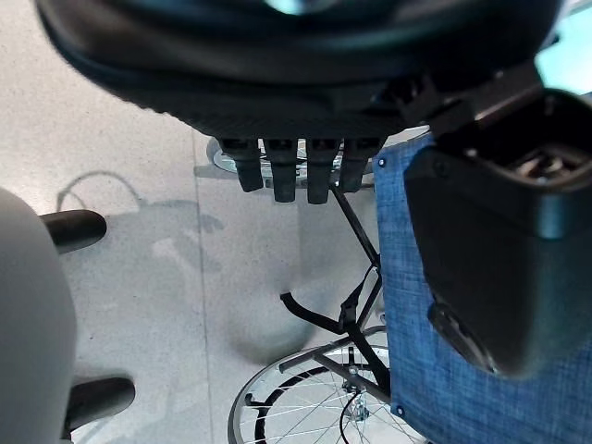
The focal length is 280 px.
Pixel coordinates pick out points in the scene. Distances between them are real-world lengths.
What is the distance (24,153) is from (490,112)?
680 mm

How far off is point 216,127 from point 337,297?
770mm

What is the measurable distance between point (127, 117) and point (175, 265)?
31.1 centimetres

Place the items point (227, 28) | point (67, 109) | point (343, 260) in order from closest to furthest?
point (227, 28) → point (67, 109) → point (343, 260)

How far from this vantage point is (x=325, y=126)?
0.240ft

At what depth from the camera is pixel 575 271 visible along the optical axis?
0.049 m

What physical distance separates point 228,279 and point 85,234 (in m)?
0.277

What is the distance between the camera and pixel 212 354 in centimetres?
63.0

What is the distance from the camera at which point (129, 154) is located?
1.834ft

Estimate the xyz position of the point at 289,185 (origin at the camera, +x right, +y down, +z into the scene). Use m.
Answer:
(-0.011, -0.027, 0.157)

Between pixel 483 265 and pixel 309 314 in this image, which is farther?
pixel 309 314

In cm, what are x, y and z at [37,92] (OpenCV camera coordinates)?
(-47.9, -24.9, 49.1)

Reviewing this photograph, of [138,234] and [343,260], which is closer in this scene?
[138,234]

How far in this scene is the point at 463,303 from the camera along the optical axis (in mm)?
68

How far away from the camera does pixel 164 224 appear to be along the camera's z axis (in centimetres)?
58.5

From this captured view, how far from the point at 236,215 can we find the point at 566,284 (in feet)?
2.154

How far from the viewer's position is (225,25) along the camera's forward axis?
43 mm

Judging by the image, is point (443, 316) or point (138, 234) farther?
point (138, 234)

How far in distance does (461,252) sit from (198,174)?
0.644 meters

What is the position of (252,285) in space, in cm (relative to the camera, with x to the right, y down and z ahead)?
(-13.6, 12.6, 67.9)

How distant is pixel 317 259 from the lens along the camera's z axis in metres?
0.782

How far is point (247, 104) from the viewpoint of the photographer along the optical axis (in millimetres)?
61

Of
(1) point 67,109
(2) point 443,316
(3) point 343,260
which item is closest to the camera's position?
(2) point 443,316
